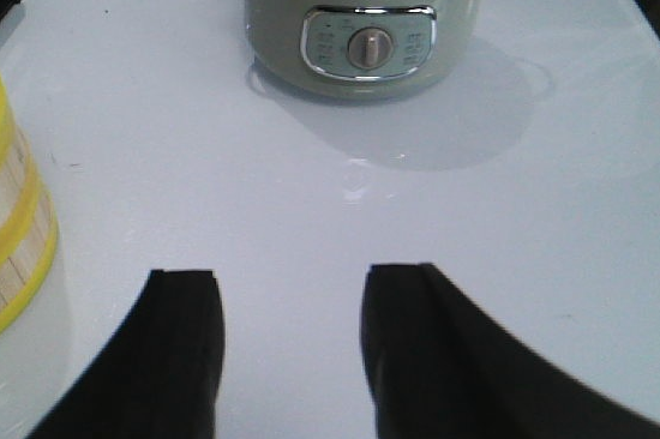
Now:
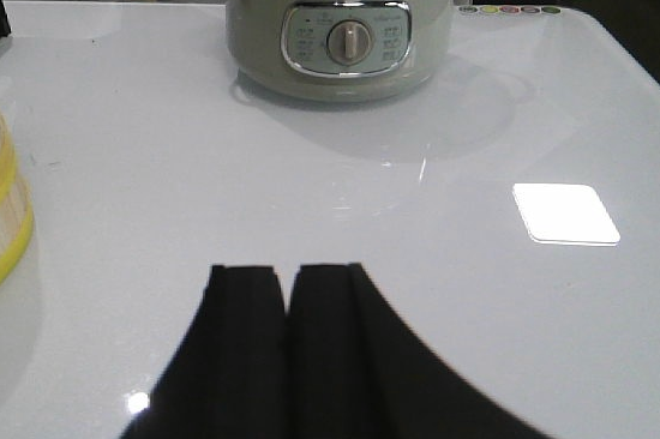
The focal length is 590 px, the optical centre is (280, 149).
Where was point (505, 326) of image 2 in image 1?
hidden
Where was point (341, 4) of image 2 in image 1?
[363, 10]
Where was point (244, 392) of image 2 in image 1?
on the gripper
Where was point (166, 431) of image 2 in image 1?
on the gripper
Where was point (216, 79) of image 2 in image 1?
[233, 63]
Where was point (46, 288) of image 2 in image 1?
[73, 307]
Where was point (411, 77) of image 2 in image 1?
[430, 77]
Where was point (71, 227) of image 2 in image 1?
[94, 238]
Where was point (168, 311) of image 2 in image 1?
hidden
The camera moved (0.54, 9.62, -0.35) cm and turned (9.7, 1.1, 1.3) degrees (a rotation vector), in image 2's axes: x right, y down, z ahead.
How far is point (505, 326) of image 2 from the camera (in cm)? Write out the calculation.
Match in image 1: hidden, so can't triangulate
Depth ≈ 38.3 cm
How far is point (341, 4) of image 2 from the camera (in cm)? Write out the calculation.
Match in image 1: (363, 10)
Lens distortion: small
Without the rotation = (363, 10) rotated by (-9.7, -1.1, -1.3) degrees = (348, 111)
Disparity in y = 111 − 4 = 107 px
Pixels from centre = 111 − 149 = -38 px
Depth = (focal length × move down − pixels from centre × move ahead) ÷ disparity = (590 × 9.62 − (-38) × (-0.35)) ÷ 107 = (5675.8 − 13.3) ÷ 107 = 5662.5 ÷ 107 = 52.9 cm
